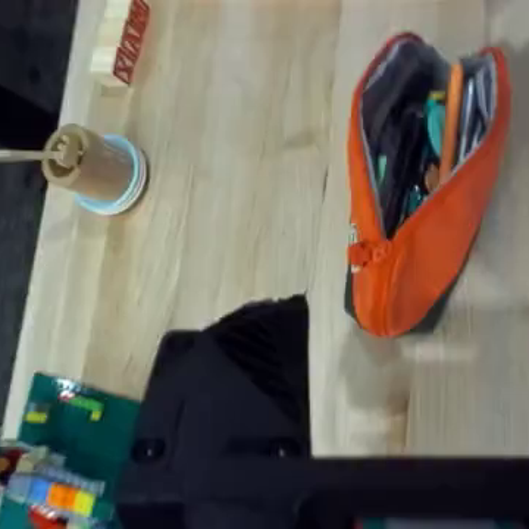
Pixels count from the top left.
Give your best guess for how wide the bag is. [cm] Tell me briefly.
Close to 10.2 cm.
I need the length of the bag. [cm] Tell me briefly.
I'd put the bag at 22.5 cm.
